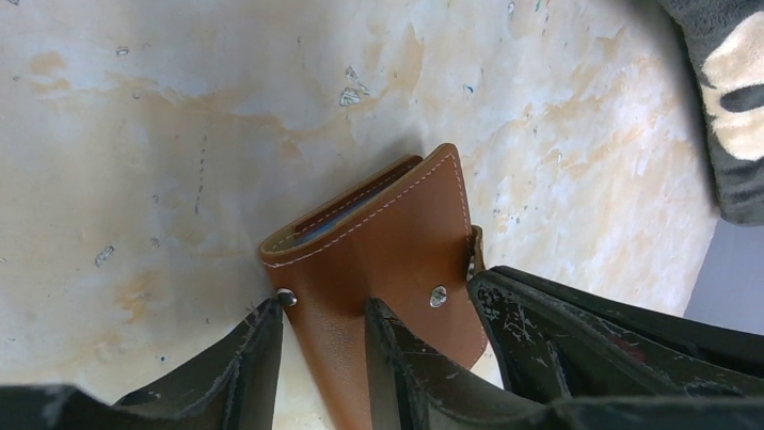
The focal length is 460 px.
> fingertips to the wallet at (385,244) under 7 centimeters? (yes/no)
yes
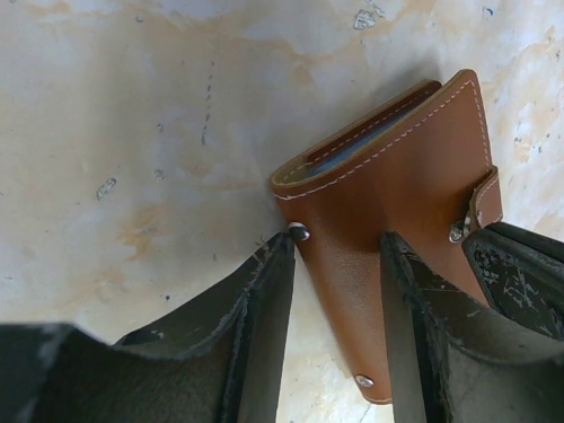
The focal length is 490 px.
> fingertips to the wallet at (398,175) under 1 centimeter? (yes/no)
no
